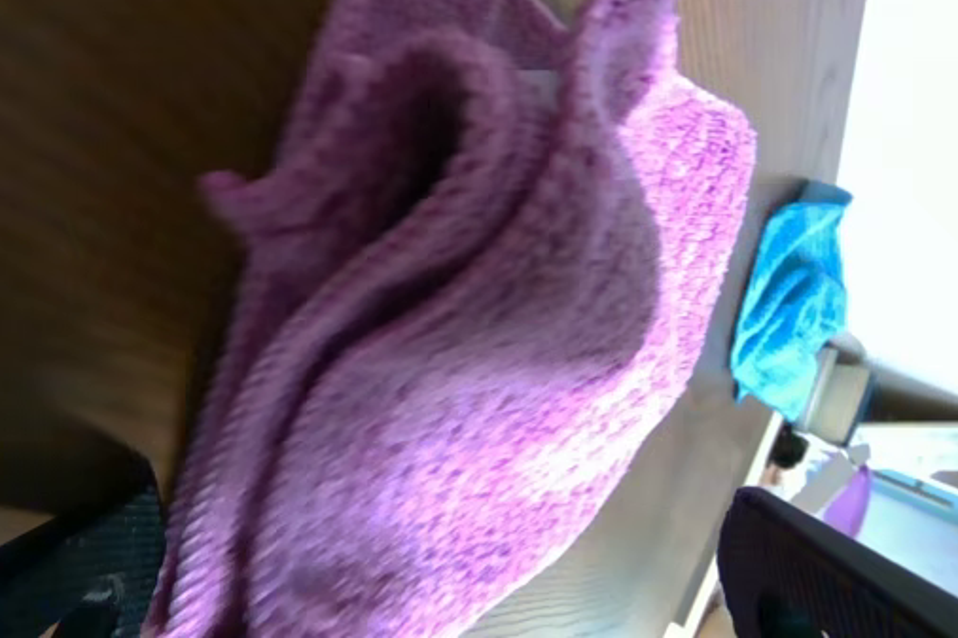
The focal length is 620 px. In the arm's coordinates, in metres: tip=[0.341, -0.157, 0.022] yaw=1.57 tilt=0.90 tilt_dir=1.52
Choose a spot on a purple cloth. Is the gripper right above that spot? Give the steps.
Purple cloth: pixel (489, 218)
Where the gripper would land: (388, 492)
Error right in the picture ≈ 0.000 m
Error up in the picture ≈ 0.052 m
Picture right, in the arm's axes = (cos(yaw), sin(yaw)) = (cos(1.57), sin(1.57)) = (0.001, 1.000)
Picture up, in the arm's axes = (-sin(yaw), cos(yaw)) = (-1.000, 0.001)
Move = error right × picture right + error up × picture up = 0.000 × (0.001, 1.000) + 0.052 × (-1.000, 0.001) = (-0.052, 0.000) m
Target = tip + move = (0.341, -0.157) + (-0.052, 0.000) = (0.289, -0.157) m
Distance to move = √((-0.052)² + 0.000²) = 0.052 m
Lined up (within 0.02 m)? 0.052 ≥ 0.02, so no
